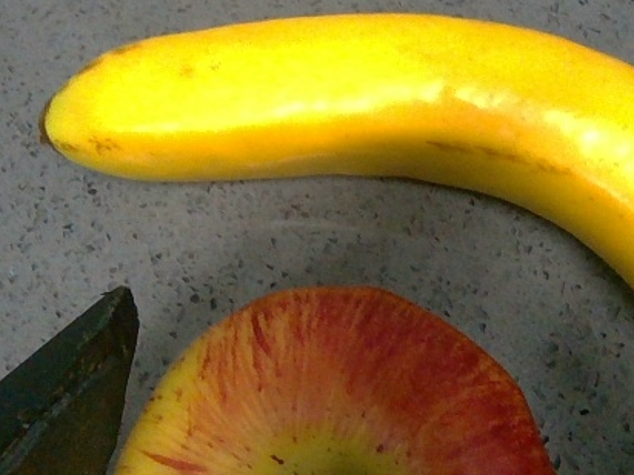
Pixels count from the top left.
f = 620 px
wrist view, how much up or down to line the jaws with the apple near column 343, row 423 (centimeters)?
Down: 0.2 centimetres.
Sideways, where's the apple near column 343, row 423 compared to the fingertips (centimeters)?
Left: 0.7 centimetres.
